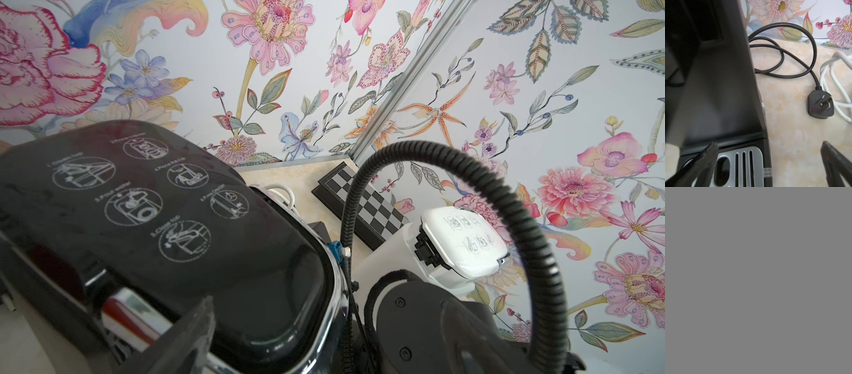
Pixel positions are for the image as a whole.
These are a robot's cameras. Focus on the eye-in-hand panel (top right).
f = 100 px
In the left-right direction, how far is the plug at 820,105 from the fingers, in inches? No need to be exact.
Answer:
My estimate is 3 inches right.
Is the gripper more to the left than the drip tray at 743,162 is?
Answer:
nope
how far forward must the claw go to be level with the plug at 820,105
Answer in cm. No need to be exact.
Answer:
Estimated 9 centimeters.
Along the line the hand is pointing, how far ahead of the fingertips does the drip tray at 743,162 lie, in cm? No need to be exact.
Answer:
The drip tray at 743,162 is 2 centimeters ahead.
